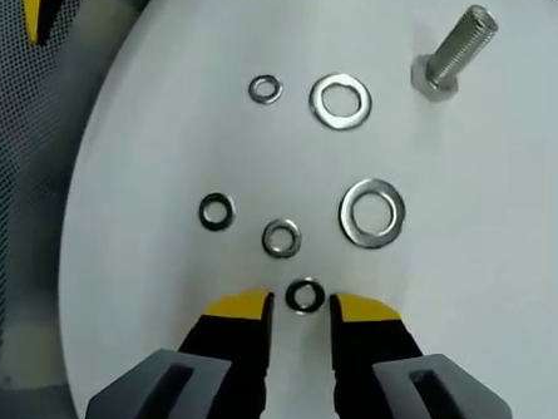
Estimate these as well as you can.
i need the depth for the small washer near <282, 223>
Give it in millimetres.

131 millimetres

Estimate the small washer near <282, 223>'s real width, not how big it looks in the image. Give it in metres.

0.019 metres

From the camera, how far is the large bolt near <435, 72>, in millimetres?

132 millimetres

